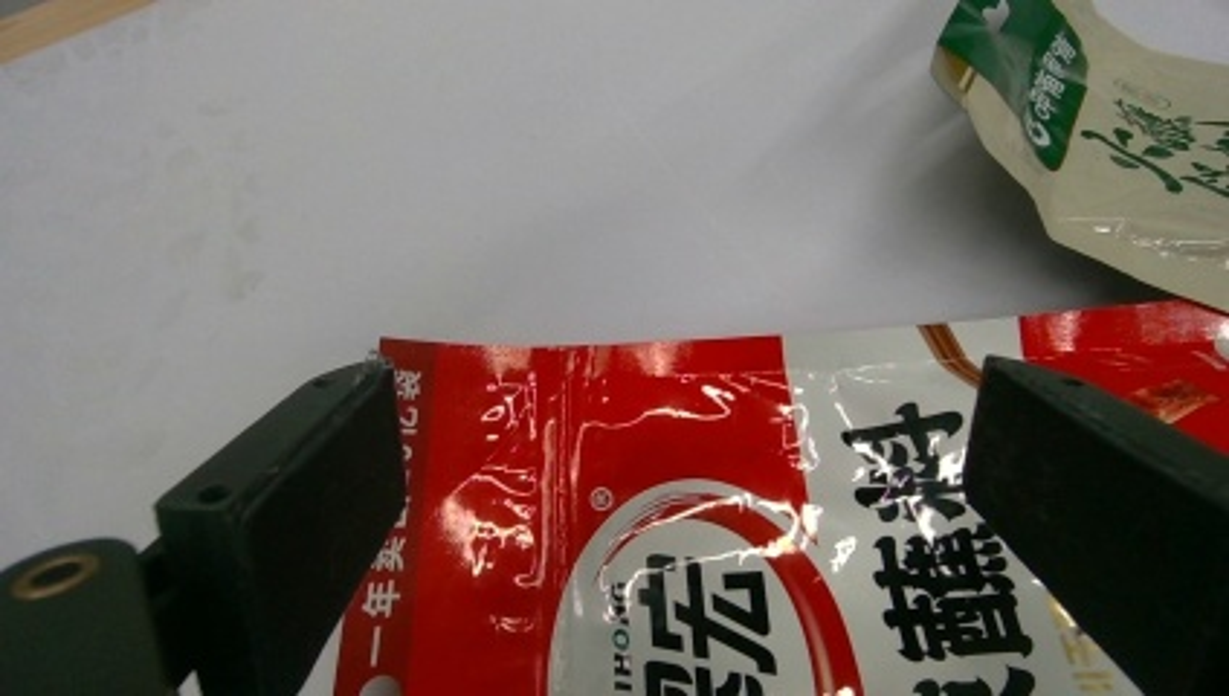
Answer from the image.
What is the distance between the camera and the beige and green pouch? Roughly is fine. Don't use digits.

eighteen centimetres

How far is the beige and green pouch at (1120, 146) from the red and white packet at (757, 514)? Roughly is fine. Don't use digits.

fifteen centimetres

